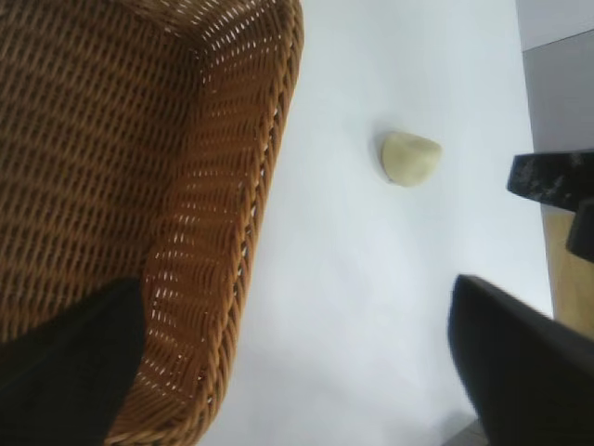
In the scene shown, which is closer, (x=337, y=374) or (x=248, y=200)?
(x=248, y=200)

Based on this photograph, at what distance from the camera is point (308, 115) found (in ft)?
1.406

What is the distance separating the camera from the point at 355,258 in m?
0.464

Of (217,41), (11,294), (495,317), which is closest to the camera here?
(495,317)

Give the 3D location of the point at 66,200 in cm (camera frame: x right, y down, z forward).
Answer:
(-14.1, -0.6, 28.8)

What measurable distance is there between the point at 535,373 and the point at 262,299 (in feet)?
1.049

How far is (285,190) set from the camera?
0.410m

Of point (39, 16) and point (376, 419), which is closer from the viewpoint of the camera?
point (39, 16)

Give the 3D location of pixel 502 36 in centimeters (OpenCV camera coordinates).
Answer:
(27.8, -24.1, 67.1)

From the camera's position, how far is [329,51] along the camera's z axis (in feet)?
1.468

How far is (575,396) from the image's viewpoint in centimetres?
7.4

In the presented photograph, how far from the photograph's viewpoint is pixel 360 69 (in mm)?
474

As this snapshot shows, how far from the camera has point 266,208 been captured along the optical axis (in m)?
0.398

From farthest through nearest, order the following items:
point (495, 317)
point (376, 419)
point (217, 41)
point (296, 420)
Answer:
1. point (376, 419)
2. point (296, 420)
3. point (217, 41)
4. point (495, 317)

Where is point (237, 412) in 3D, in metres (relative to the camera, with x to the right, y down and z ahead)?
(-0.051, 0.156, 0.374)

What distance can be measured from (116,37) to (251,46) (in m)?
0.087

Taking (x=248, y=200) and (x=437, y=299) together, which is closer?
(x=248, y=200)

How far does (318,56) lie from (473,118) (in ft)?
0.880

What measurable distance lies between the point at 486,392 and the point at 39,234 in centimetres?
26.0

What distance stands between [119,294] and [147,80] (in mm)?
249

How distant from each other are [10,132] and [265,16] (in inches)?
6.61

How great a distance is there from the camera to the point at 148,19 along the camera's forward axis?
0.324 meters

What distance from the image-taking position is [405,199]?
51.6 centimetres
